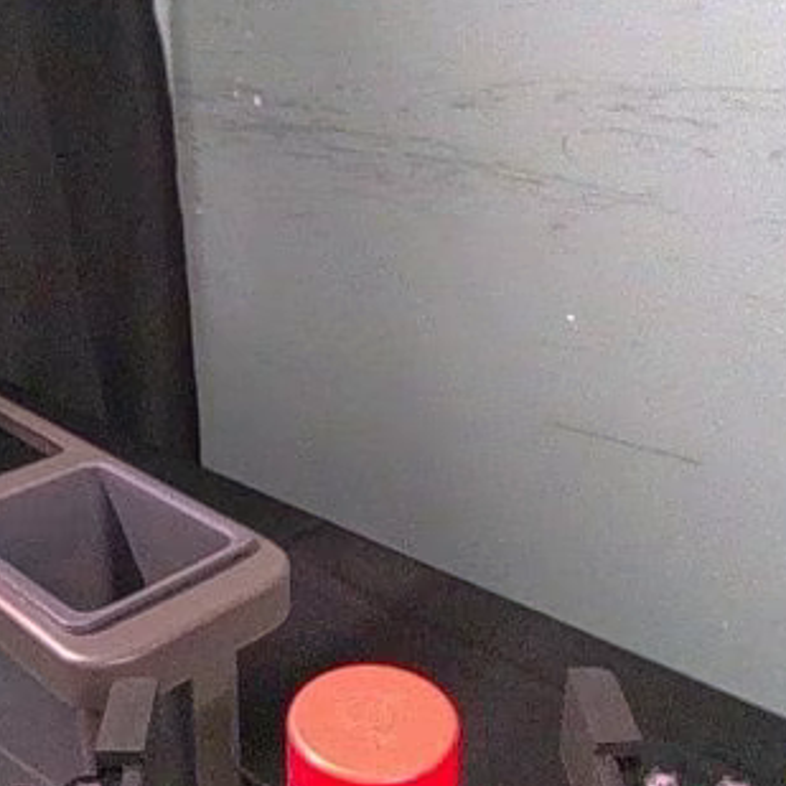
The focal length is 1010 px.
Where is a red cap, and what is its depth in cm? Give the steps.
Pixel: (375, 774)
Edge pixels: (286, 777), (461, 777)
Size in the image = 461 − 286 = 175 px
Physical size ≈ 2.9 cm
Distance = focal length × physical size ÷ size in the image = 1010 × 2.9 ÷ 175 = 16.7 cm
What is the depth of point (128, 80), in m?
0.94
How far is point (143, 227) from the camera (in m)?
0.98
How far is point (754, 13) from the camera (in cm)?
61.4
